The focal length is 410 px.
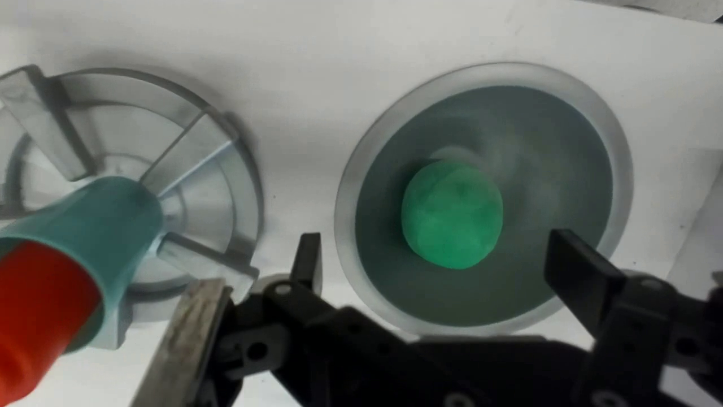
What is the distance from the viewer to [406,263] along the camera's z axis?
24.6 centimetres

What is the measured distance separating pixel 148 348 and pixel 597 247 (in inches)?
11.07

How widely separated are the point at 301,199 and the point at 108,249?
9.8 cm

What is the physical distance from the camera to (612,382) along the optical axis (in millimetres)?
73

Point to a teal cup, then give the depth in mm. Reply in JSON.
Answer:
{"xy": [107, 221], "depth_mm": 175}

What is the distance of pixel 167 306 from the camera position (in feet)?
0.761

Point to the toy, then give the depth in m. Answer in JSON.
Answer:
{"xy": [452, 215], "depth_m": 0.210}

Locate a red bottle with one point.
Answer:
[40,305]

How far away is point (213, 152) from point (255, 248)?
5.7 centimetres

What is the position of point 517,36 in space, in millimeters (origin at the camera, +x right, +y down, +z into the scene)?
(80, -87, 213)

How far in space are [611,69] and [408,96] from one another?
0.356 feet

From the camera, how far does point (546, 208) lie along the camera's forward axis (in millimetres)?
237

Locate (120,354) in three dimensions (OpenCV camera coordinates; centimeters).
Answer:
(-15.2, 9.4, 26.1)

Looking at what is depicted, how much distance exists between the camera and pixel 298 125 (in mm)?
221

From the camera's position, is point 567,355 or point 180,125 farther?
point 180,125

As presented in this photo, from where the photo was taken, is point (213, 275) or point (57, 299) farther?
point (213, 275)

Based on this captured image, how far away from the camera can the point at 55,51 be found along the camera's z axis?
0.663 ft

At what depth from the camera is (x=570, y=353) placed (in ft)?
0.301

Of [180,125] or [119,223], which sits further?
[180,125]

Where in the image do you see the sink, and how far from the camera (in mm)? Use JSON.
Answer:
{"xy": [547, 164], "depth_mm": 231}

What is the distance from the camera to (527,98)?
22.0cm
